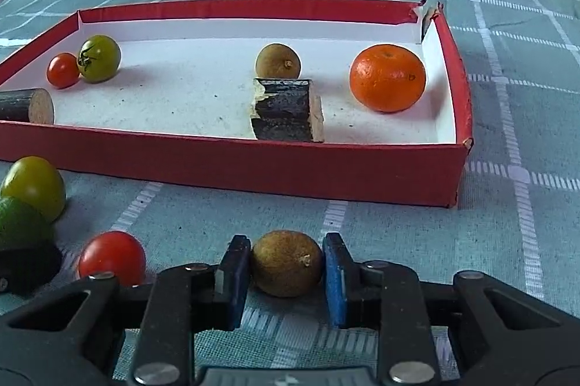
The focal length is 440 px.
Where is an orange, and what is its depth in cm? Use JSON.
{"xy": [388, 76], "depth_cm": 24.1}
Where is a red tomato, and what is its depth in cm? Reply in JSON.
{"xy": [114, 252], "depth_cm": 15.4}
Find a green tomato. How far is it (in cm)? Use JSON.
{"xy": [98, 58], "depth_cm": 29.4}
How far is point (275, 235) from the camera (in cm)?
13.7
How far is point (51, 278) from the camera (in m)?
0.160
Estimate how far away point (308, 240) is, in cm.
13.8
